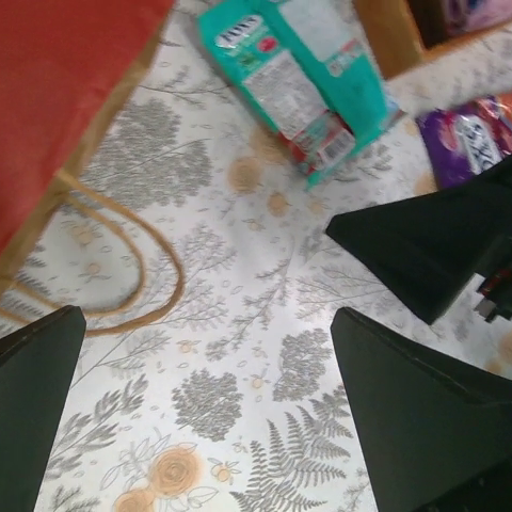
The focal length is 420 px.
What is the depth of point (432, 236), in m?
0.198
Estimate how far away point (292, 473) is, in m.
0.369
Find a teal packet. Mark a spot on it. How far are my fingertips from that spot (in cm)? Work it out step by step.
Where the fingertips would meet: at (206, 313), depth: about 14.9 cm
Teal packet: at (246, 48), depth: about 33.5 cm
Forward = object depth - fingertip depth = 33.5 - 14.9 = 18.6 cm
Right of the fingertips: about 2.8 cm
Down from the fingertips: about -19.2 cm
Distance = sqrt(forward^2 + right^2 + down^2) = sqrt(18.6^2 + 2.8^2 + (-19.2)^2) = 26.9 cm
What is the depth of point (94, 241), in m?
0.315
